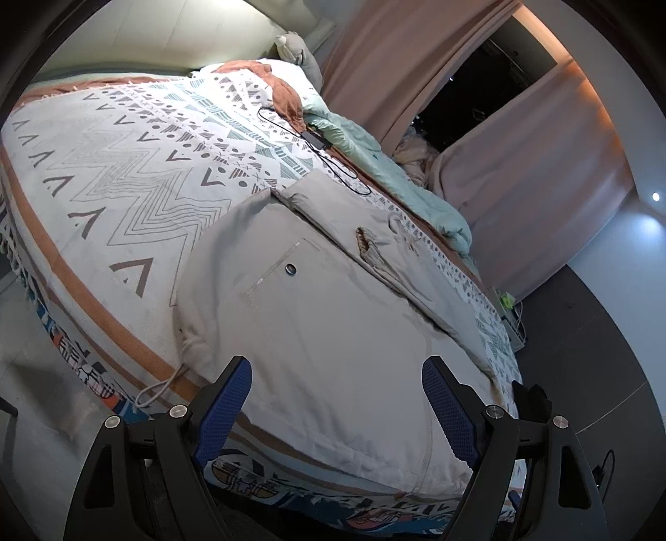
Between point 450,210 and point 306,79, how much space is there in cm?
111.2

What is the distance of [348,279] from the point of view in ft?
1.19

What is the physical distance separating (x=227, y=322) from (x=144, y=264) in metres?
0.09

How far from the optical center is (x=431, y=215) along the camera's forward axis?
126.5 centimetres

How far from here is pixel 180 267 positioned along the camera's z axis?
0.20m

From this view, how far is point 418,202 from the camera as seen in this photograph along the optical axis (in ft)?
4.07

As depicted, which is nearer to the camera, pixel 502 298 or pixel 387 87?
pixel 387 87

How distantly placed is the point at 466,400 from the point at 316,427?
0.487ft

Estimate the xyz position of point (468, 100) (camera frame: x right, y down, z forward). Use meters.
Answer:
(1.071, -1.503, 1.417)

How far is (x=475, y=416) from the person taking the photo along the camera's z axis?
0.218ft

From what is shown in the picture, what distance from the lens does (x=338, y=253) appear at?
412 mm

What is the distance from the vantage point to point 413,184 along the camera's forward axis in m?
1.44

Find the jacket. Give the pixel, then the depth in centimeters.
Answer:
(333, 332), 27.6 centimeters

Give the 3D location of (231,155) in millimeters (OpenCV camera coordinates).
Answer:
(-194, -254, 410)

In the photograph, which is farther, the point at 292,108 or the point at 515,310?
the point at 515,310

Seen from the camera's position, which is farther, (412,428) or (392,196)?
(392,196)

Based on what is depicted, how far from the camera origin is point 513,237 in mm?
1573

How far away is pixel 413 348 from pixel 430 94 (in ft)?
5.35
